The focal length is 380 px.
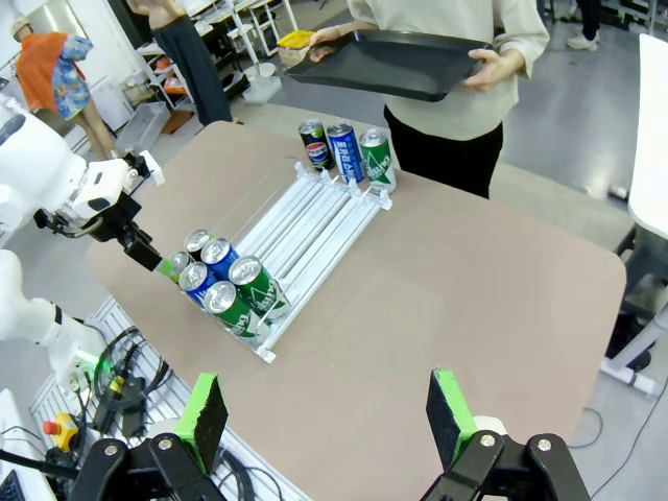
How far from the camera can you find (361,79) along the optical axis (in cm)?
65.4

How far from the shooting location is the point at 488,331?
54.2 cm

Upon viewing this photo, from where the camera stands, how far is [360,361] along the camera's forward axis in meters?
0.57

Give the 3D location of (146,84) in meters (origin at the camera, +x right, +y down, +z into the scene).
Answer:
(-1.862, -1.744, 3.167)

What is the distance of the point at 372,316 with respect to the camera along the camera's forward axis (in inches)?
23.99

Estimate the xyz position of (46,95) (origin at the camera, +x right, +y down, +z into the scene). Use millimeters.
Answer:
(-2094, -1196, 1998)

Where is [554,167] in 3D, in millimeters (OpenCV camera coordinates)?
(1204, -506, 1797)

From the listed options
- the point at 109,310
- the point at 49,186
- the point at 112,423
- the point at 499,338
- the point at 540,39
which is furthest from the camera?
the point at 109,310

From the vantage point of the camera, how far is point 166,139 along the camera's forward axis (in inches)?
114.24

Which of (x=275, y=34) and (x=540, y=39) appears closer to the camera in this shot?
(x=540, y=39)

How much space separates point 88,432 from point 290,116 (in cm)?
240.6

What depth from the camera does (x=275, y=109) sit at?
107.97 inches

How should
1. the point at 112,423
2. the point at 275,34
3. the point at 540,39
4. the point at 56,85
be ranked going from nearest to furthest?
the point at 540,39 < the point at 112,423 < the point at 56,85 < the point at 275,34

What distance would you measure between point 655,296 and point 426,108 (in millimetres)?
1377

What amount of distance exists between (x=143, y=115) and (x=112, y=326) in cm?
283.2

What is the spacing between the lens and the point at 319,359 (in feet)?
1.94

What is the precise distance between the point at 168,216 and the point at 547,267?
86.2 cm

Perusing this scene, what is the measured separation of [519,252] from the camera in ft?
1.97

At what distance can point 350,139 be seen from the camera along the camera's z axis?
700 millimetres

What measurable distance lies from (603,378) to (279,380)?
4.375 ft

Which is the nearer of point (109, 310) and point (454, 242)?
point (454, 242)

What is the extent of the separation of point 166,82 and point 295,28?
1.37 m

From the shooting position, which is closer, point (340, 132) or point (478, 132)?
point (340, 132)
